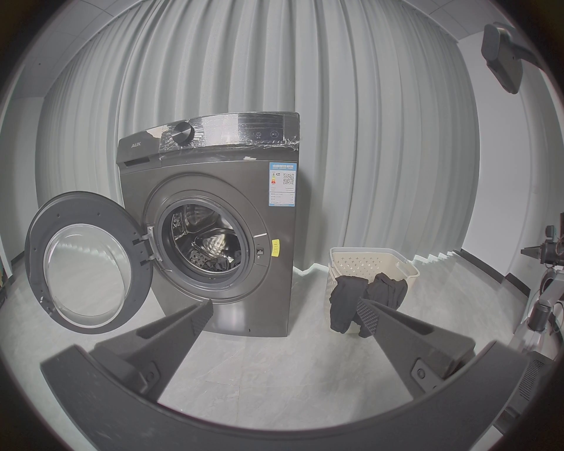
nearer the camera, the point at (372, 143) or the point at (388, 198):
the point at (372, 143)
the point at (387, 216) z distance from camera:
989 mm
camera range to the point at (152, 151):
323 mm
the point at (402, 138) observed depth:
805 mm
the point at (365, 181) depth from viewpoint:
921 mm
